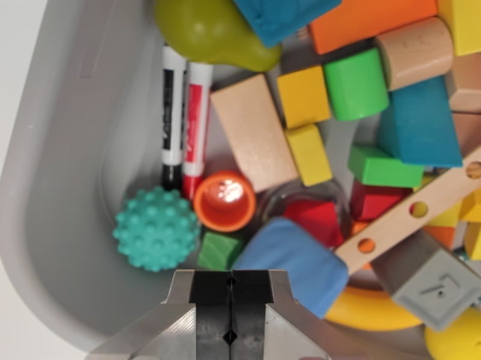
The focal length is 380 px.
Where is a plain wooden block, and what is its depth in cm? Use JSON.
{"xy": [244, 106], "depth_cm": 30.1}
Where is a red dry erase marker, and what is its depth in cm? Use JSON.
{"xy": [201, 71], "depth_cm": 29.7}
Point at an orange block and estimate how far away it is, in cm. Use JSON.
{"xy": [356, 20], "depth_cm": 28.2}
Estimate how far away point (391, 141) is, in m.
0.301
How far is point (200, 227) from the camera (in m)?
0.342
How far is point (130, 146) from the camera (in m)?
0.330
